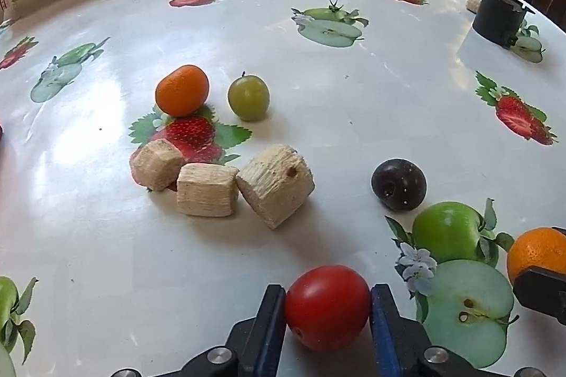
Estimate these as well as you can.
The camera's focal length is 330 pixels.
Q: If the gripper were lined up over the black cylinder @ column 499, row 15 but meant to reach the green plum @ column 248, row 98, which way should it shift in the image, left or right?
A: left
Q: On the horizontal interval spanning the centers of the green plum @ column 248, row 98 and the dark plum @ column 398, row 185, which end, left or right, is the green plum @ column 248, row 98 at?
A: left
Q: If the robot exchanged the positions of the black cylinder @ column 499, row 15 and the red tomato @ column 325, row 307, would the black cylinder @ column 499, row 15 appear on the left or right of the red tomato @ column 325, row 307?
A: left
Q: With equal real widths, which would appear wider in the image: the black cylinder @ column 499, row 15 or the red tomato @ column 325, row 307?
A: the red tomato
Q: Would the red tomato @ column 325, row 307 take up less of the picture if it were relocated to the black cylinder @ column 499, row 15's position?
A: yes
